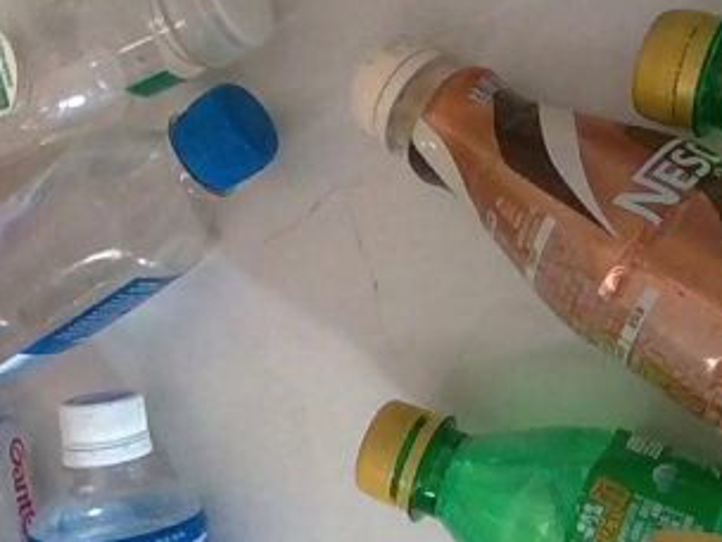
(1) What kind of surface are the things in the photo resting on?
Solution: A plain whitish surface
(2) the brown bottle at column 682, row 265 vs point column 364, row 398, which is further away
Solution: point column 364, row 398
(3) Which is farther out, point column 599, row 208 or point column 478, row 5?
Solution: point column 478, row 5
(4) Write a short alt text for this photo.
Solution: Several plastic bottles with colored caps lie around the edges of a pale surface.
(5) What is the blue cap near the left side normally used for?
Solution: It is used to close the bottle so that the liquid inside doesn't spill.
